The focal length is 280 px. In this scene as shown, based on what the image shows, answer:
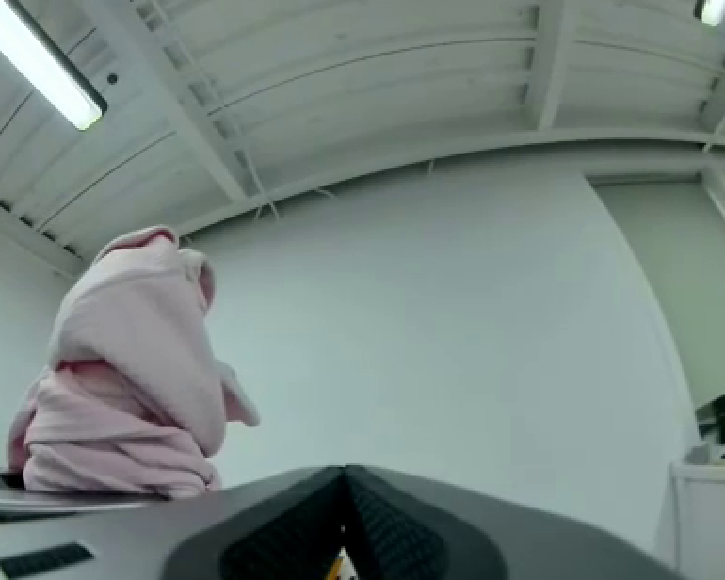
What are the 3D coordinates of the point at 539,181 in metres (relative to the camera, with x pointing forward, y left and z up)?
(1.553, -1.071, 0.671)

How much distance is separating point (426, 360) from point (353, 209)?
959 mm

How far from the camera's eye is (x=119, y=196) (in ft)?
4.763

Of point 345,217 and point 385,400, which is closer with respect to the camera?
point 385,400

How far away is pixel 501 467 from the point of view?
90.5 centimetres

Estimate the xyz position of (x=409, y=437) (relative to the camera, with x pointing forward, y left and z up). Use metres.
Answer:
(1.016, -0.190, -0.574)

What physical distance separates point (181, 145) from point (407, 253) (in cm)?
136.2

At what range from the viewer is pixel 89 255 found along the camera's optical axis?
1.759 metres

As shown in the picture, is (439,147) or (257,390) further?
(439,147)

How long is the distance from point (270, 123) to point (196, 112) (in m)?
0.384

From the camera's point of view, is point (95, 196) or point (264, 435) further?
point (95, 196)

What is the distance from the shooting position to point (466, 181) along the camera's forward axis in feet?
5.329

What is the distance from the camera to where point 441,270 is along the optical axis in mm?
1360

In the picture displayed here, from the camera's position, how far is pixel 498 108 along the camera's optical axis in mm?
1479

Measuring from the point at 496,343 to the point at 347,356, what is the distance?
0.647 meters

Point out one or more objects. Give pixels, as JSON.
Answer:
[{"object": "thin slit", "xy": [347, 496]}]

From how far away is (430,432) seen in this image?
1.015 meters

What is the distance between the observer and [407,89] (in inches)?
53.30
